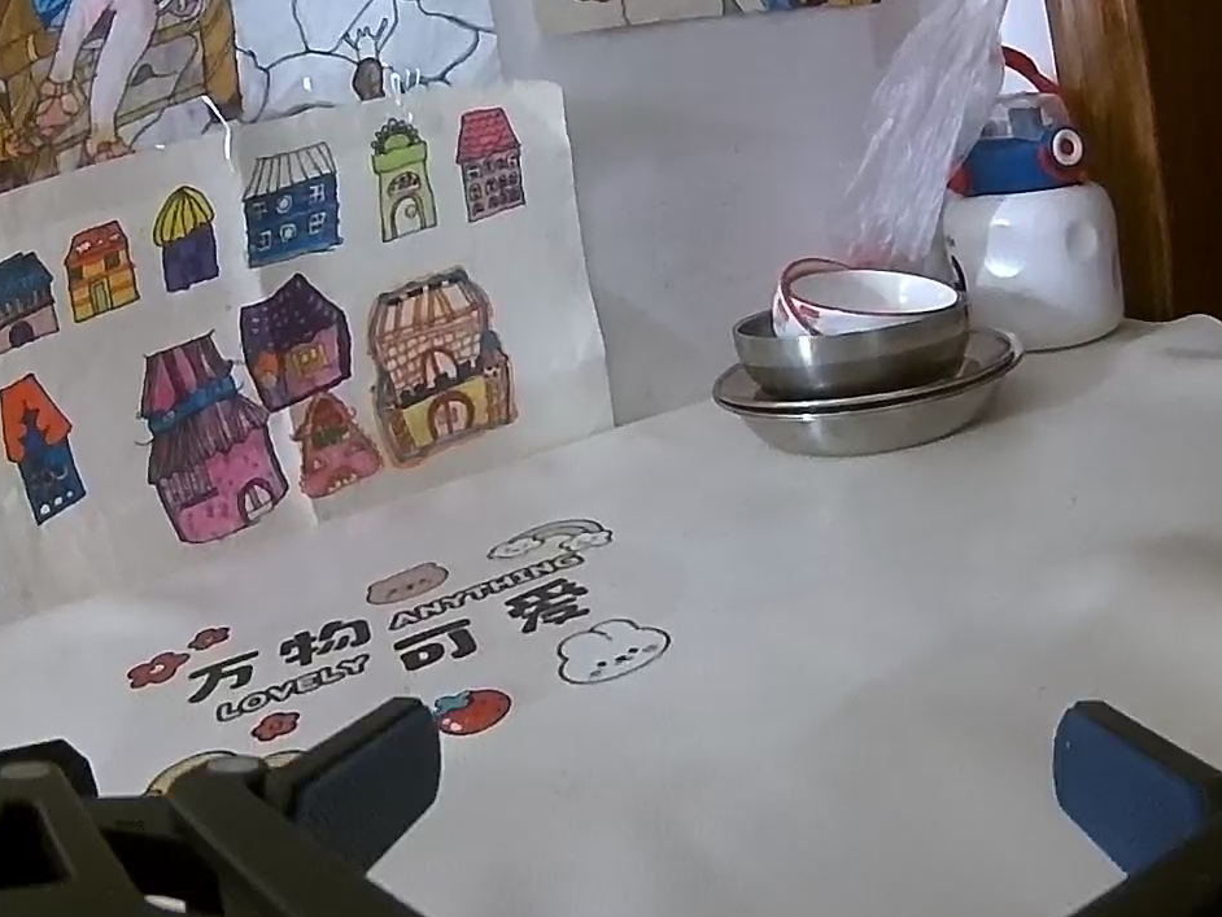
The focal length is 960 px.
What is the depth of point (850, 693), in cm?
29.4
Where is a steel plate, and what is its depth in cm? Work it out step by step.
Location: (867, 406)
Edge pixels: (743, 420), (1002, 380)
Size in the image = √((1002 − 743)² + (420 − 380)²) = 262 px
Physical size ≈ 13.4 cm
Distance from the camera = focal length × physical size ÷ size in the image = 960 × 13.4 ÷ 262 = 49.1 cm
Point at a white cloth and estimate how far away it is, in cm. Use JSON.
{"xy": [1126, 562], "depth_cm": 33.1}
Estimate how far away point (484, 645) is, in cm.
36.1
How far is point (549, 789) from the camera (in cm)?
27.1
